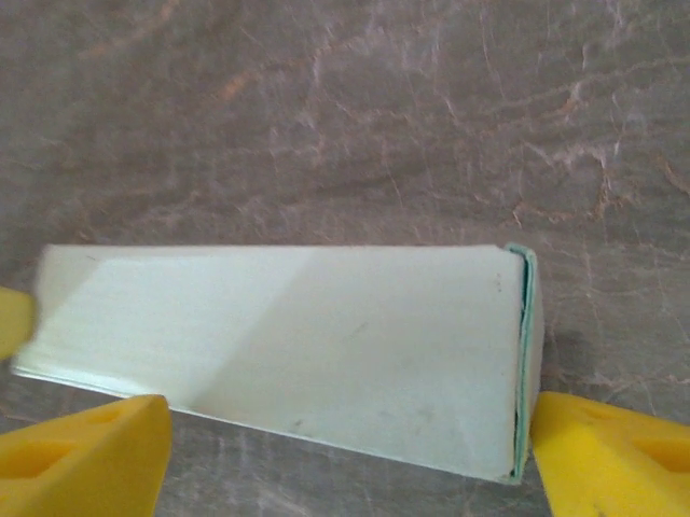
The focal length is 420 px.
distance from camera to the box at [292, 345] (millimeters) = 89
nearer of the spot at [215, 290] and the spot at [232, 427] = spot at [215, 290]
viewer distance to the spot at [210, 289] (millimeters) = 101
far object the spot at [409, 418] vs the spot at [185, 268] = spot at [185, 268]
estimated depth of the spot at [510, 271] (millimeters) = 76
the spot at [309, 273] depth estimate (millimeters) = 92
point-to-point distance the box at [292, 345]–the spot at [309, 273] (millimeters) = 16
